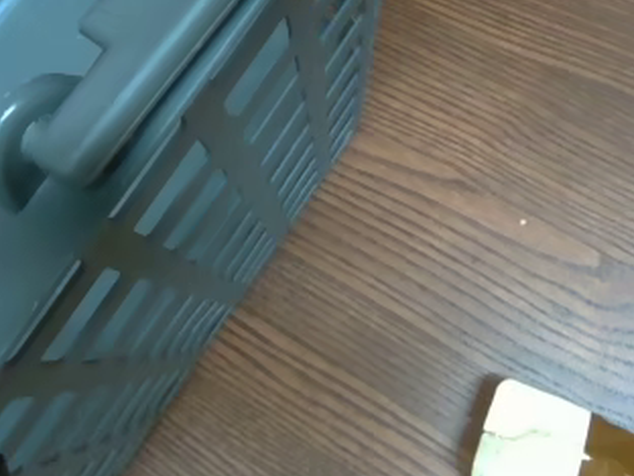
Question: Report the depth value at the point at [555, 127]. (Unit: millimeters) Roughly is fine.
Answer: 366 millimeters

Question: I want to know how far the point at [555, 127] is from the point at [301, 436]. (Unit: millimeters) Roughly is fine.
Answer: 218 millimeters

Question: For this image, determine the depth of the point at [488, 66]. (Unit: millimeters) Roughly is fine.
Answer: 378 millimeters

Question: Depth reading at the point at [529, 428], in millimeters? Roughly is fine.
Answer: 306 millimeters

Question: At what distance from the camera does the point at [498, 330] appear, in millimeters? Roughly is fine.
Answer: 347 millimeters

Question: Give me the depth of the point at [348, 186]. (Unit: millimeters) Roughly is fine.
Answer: 373 millimeters

